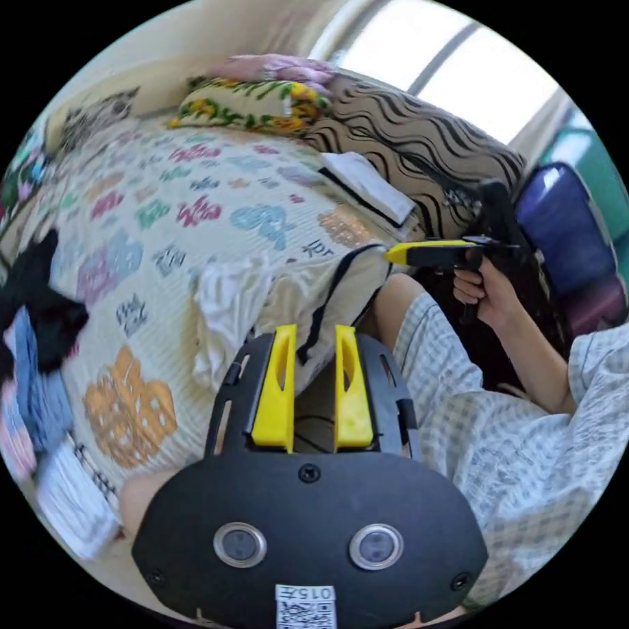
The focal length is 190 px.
Tell me if point (375, 483) is beyond 2.4 centimeters from the camera. Reply YES or NO. YES
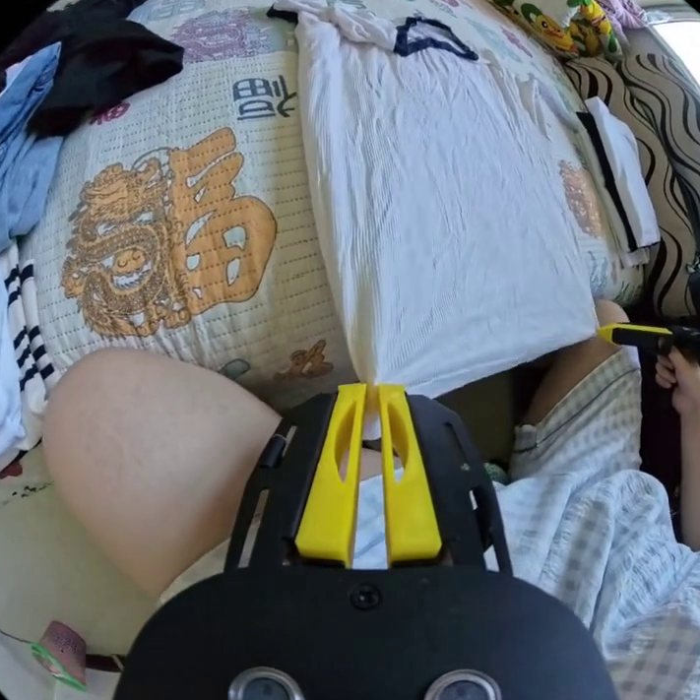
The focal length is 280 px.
Tell me if point (290, 241) is beyond 50 centimeters from the camera. Reply YES or NO. NO
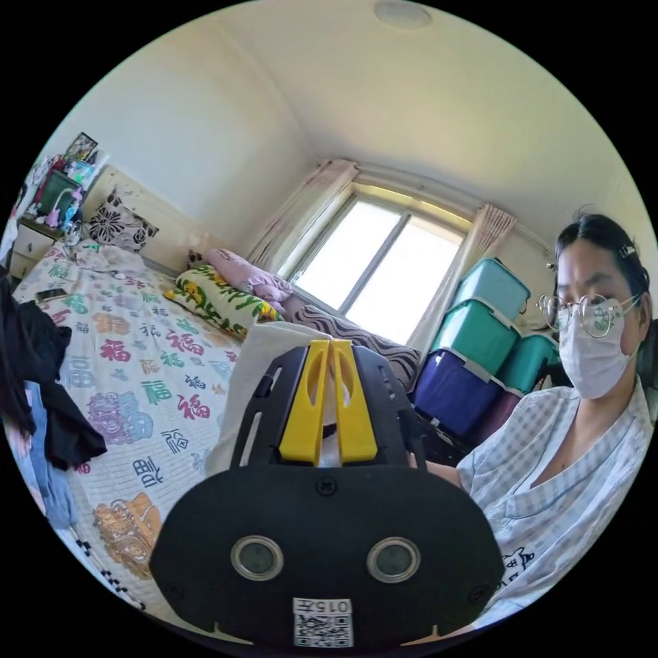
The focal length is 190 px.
Tell me if point (190, 236) is beyond 300 centimeters from the camera. Reply YES or NO. NO
